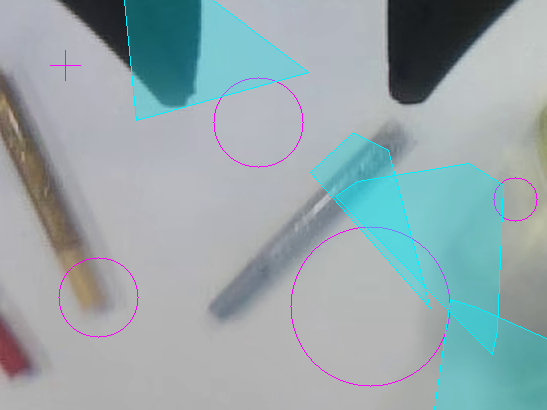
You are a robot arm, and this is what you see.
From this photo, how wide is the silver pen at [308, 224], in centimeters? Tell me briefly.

Just about 1.8 centimeters.

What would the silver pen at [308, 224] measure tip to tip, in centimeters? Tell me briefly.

Somewhere around 12.9 centimeters.

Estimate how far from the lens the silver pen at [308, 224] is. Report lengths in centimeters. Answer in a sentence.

I'd estimate 35.5 centimeters.

